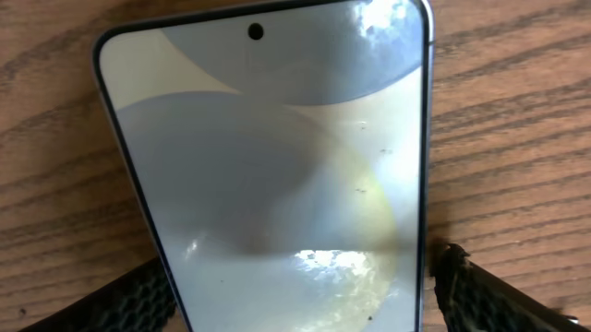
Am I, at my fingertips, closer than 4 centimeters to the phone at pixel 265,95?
No
